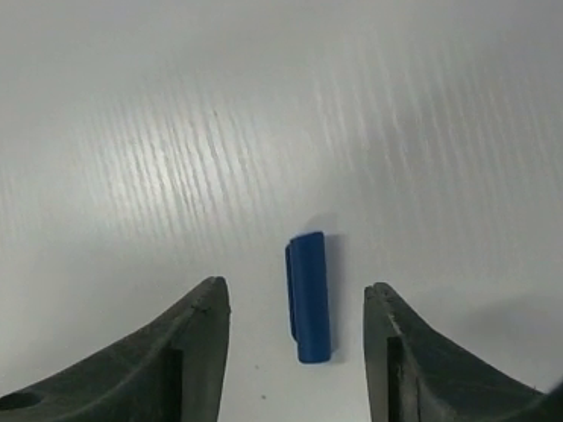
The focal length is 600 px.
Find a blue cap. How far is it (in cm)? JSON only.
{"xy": [305, 251], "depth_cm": 19.1}
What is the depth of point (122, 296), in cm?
22.5
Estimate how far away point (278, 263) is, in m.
0.204
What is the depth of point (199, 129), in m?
0.214
